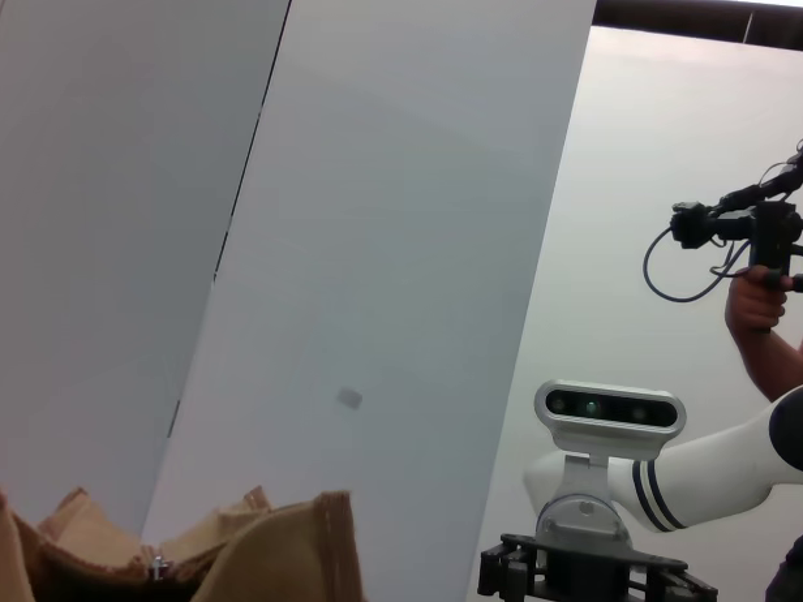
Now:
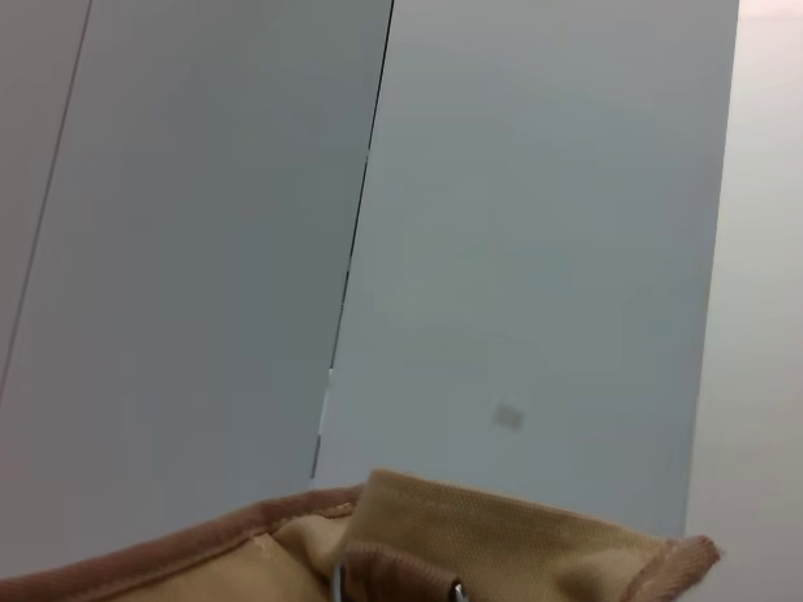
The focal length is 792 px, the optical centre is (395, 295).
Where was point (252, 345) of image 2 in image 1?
[119, 314]
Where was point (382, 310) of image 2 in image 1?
[247, 295]
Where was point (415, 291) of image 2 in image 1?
[278, 280]
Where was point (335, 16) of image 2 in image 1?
[226, 32]
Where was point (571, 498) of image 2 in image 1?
[393, 471]
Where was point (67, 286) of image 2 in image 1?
out of view
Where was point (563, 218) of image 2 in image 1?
[414, 231]
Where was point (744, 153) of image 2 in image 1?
[614, 184]
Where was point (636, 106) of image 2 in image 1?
[485, 142]
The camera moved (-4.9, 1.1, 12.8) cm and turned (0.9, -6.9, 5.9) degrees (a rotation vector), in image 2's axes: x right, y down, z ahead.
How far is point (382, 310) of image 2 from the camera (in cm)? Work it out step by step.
In image 1: (247, 295)
Lens distortion: small
With the camera's turn undone = (247, 295) rotated by (-0.9, 6.9, -5.9) degrees = (345, 317)
Shift in x = 345 − 382 = -37 px
Pixels from centre = 345 − 395 = -50 px
Depth = (focal length × move right − pixels from centre × move ahead) ÷ shift = (792 × (-4.9) − (-50) × 12.8) ÷ (-37) = (-3880.8 − (-640)) ÷ (-37) = -3240.8 ÷ (-37) = 87.6 cm
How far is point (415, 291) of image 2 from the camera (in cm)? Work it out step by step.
In image 1: (278, 280)
Lens distortion: small
With the camera's turn undone = (278, 280) rotated by (-0.9, 6.9, -5.9) degrees = (374, 300)
Shift in x = 374 − 415 = -41 px
Pixels from centre = 374 − 395 = -21 px
Depth = (focal length × move right − pixels from centre × move ahead) ÷ shift = (792 × (-4.9) − (-21) × 12.8) ÷ (-41) = (-3880.8 − (-268.8)) ÷ (-41) = -3612 ÷ (-41) = 88.1 cm
